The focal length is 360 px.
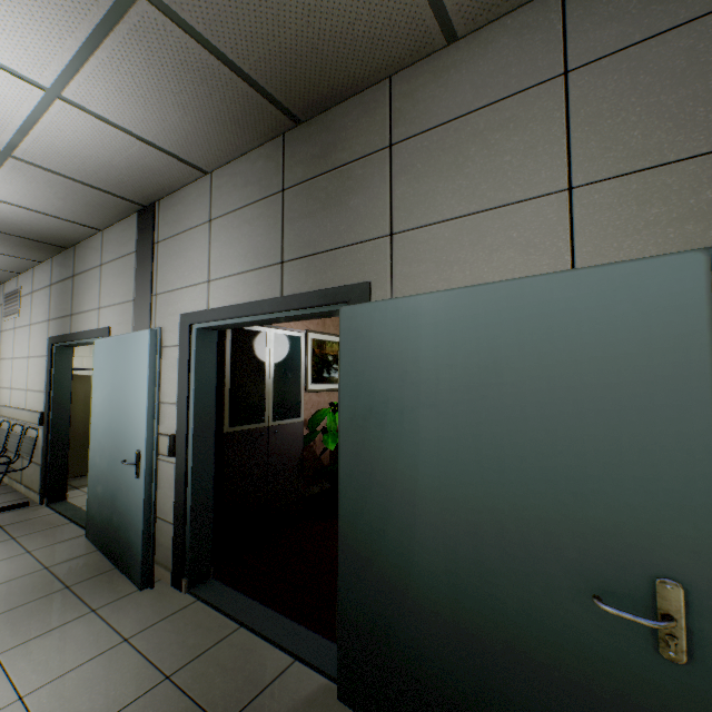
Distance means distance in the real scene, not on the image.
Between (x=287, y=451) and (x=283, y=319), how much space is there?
79.3 inches

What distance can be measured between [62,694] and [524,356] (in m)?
2.86

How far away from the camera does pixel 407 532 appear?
161cm

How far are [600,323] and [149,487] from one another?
314 centimetres

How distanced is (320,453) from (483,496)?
368 cm

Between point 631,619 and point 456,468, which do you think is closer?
point 631,619

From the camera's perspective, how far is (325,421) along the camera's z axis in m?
5.38

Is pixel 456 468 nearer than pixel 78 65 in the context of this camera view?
Yes

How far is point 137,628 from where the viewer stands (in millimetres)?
2371

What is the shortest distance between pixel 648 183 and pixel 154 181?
10.9 ft

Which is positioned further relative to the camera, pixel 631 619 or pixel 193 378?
pixel 193 378

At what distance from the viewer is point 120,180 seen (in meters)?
2.95

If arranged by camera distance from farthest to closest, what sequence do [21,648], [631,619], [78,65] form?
[21,648]
[78,65]
[631,619]

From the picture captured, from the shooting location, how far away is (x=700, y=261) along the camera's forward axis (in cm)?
104

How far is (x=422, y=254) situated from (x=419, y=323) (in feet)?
1.31

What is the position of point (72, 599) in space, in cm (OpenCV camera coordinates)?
(-213, 183, 268)

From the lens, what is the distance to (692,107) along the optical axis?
123cm

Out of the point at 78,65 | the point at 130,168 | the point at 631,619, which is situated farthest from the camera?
the point at 130,168

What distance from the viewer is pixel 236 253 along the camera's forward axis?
262cm

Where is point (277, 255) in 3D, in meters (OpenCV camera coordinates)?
(-0.52, -0.67, 2.37)

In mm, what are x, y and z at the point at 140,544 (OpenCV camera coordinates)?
(-1672, 1465, 2766)

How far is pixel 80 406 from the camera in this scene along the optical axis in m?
5.40

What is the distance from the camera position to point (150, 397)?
2.83 m
